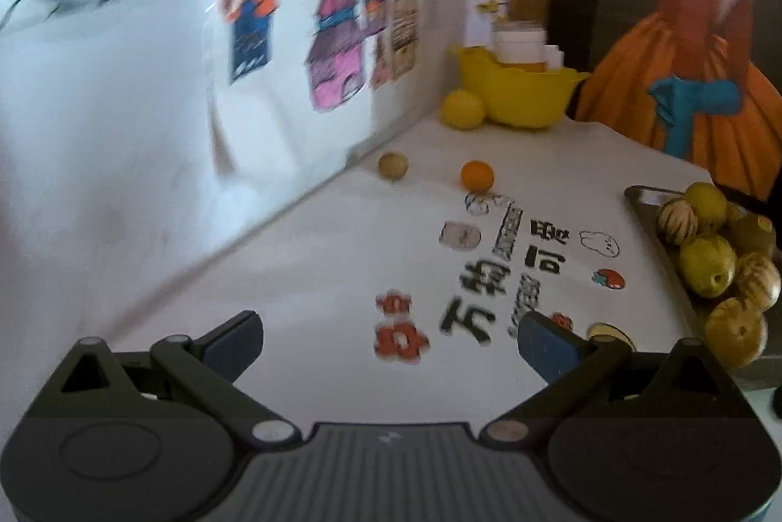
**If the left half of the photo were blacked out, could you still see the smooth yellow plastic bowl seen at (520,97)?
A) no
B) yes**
B

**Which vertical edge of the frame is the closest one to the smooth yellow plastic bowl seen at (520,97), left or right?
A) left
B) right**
B

